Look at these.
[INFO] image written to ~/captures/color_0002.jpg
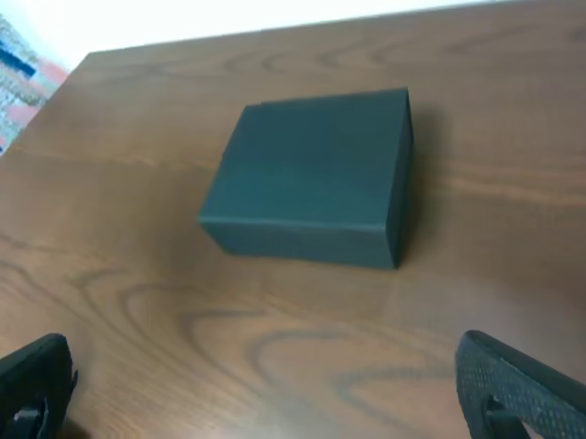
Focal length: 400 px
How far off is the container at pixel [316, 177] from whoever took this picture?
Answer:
about 398 mm
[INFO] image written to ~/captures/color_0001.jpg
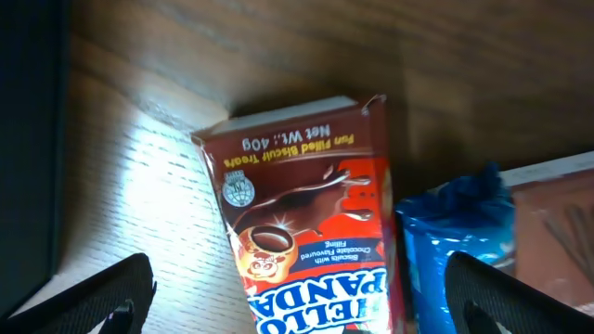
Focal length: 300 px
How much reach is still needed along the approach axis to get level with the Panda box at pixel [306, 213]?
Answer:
about 19 mm
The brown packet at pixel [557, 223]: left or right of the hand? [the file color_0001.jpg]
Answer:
right
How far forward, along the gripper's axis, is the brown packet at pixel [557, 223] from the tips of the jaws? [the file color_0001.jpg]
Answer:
about 34 mm
